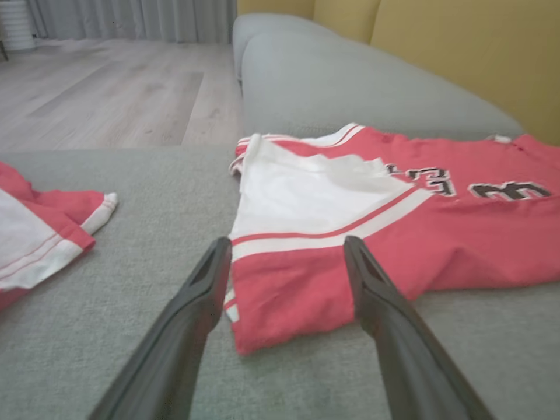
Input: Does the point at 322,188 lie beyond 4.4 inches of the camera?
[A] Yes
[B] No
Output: A
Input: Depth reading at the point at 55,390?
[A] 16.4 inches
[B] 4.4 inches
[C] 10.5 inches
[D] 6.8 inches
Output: B
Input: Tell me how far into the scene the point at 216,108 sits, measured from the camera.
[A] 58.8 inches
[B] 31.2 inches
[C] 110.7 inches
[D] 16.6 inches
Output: A
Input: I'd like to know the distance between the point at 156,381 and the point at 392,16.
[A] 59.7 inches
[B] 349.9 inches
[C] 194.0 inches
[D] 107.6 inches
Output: A
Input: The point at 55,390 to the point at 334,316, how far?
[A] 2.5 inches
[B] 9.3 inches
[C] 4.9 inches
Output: C
